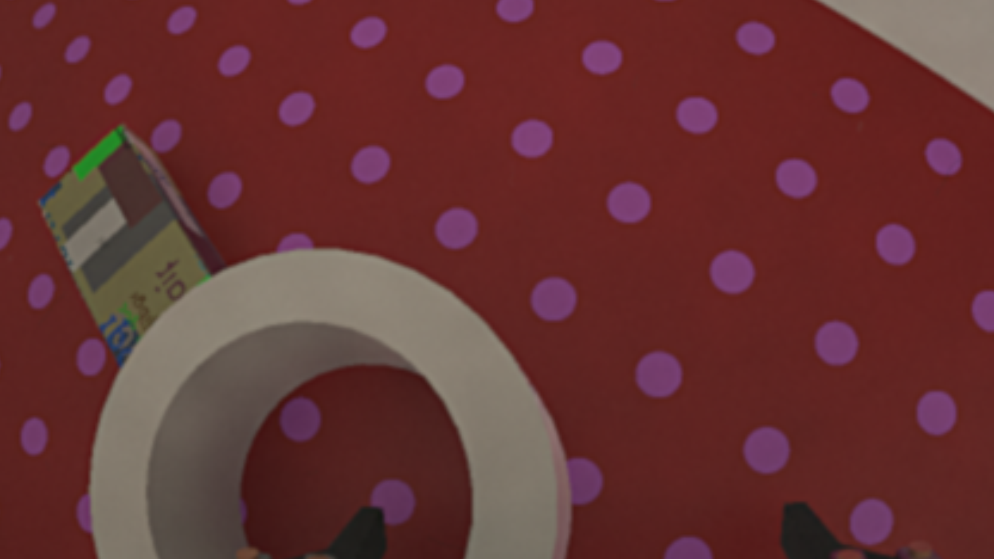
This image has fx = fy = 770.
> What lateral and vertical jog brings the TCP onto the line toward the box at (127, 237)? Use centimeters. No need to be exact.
Shift 13 cm left and 6 cm up.
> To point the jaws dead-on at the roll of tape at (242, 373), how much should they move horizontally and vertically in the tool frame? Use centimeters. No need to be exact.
Needs 8 cm left and 3 cm up to point at the roll of tape.
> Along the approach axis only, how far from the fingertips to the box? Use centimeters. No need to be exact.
About 4 cm.
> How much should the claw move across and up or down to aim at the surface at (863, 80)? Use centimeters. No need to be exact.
Approximately 9 cm right and 11 cm up.
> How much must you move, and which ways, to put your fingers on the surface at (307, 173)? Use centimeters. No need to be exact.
It needs 8 cm left, 8 cm up and 7 cm forward.
